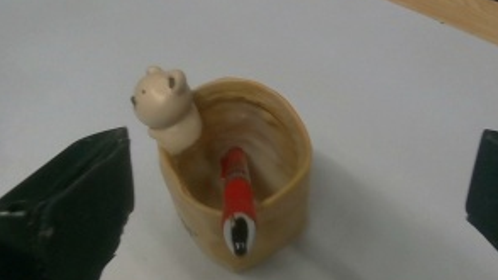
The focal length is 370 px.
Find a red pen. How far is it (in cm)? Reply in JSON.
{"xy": [237, 199], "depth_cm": 12.8}
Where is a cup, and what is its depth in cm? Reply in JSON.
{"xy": [280, 226], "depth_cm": 17.5}
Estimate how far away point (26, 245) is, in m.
0.056
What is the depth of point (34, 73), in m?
0.321
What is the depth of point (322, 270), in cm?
20.6
